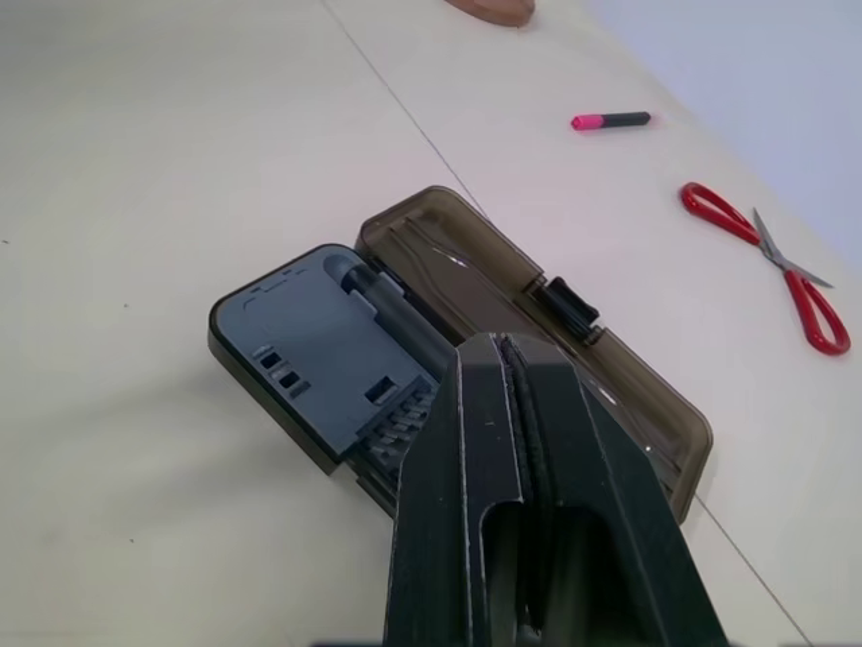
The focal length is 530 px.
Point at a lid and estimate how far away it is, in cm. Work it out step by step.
Pixel: (438, 245)
Edge pixels: (389, 209), (702, 469)
Size in pixels = sqrt((702 - 389)^2 + (469 - 209)^2) = 407 px
Physical size: about 20.7 cm
Distance = focal length * physical size / size in pixels = 530 * 20.7 / 407 = 27.0 cm
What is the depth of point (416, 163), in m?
0.337
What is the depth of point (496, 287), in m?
0.291
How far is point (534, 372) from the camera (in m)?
0.076
